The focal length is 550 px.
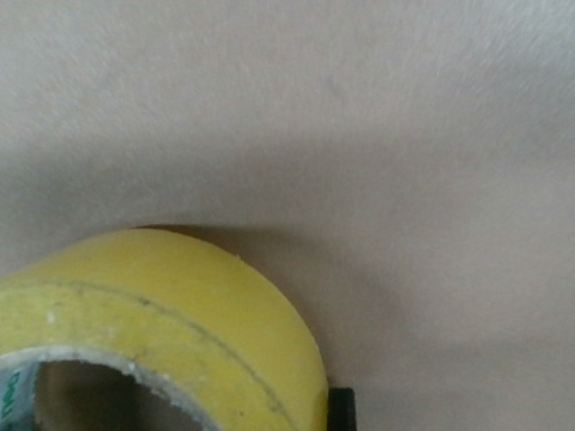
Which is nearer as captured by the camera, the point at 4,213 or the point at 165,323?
the point at 165,323

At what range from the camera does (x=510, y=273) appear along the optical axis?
14.6 cm

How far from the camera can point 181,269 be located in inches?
4.89

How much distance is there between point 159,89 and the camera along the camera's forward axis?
0.148 meters

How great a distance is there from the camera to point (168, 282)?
0.116 m

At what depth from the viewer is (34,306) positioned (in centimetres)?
10.6

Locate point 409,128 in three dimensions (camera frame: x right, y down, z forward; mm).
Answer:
(32, -23, 141)

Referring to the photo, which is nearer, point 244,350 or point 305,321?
point 244,350

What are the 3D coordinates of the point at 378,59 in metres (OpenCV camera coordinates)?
(0.023, -0.040, 0.139)

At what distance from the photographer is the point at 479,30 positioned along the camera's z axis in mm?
134

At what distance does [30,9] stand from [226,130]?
0.196ft

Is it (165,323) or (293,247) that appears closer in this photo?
(165,323)

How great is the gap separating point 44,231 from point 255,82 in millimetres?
74

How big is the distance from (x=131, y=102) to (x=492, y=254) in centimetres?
10.6

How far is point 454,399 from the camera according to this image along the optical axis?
0.508 ft

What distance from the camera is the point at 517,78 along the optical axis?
0.444 feet

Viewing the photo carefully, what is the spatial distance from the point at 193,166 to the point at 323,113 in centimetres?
3.8

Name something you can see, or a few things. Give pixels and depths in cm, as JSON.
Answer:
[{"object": "tape", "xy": [116, 344], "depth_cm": 10.5}]
